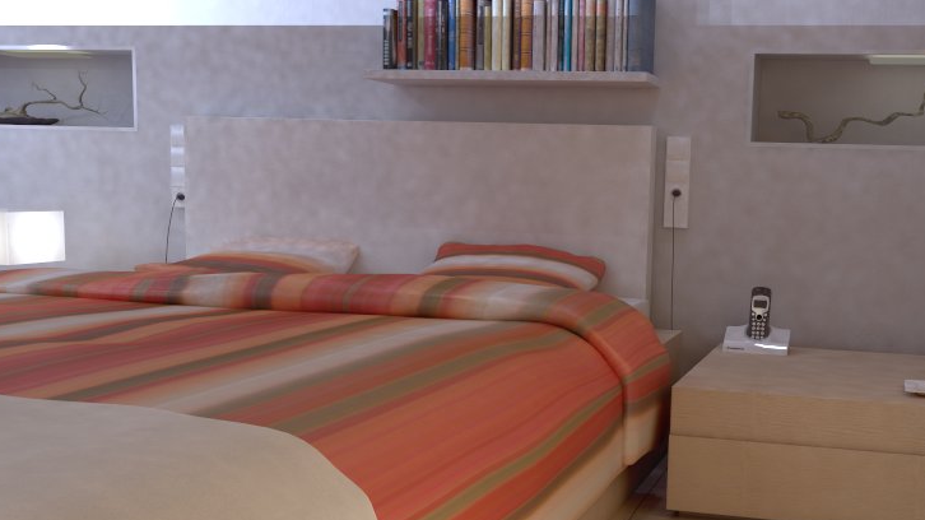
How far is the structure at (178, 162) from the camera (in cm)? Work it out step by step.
Edges: (177, 124), (178, 193)
Physical size: about 24.6 cm
Apparent size = sqrt((178 - 177)^2 + (193 - 124)^2) = 69 px
Focal length: about 1130 px
Distance = focal length * physical size / apparent size = 1130 * 24.6 / 69 = 402.9 cm
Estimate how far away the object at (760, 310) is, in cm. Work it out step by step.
Edges: (764, 287), (757, 340)
Physical size: about 16.4 cm
Apparent size = sqrt((764 - 757)^2 + (340 - 287)^2) = 53 px
Distance = focal length * physical size / apparent size = 1130 * 16.4 / 53 = 349.7 cm
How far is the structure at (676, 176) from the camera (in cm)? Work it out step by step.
Edges: (679, 136), (674, 227)
Physical size: about 29.0 cm
Apparent size = sqrt((679 - 674)^2 + (227 - 136)^2) = 91 px
Distance = focal length * physical size / apparent size = 1130 * 29.0 / 91 = 360.1 cm
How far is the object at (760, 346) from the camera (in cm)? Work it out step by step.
Edges: (724, 337), (789, 342)
Physical size: about 19.5 cm
Apparent size = sqrt((789 - 724)^2 + (342 - 337)^2) = 65 px
Distance = focal length * physical size / apparent size = 1130 * 19.5 / 65 = 339.0 cm
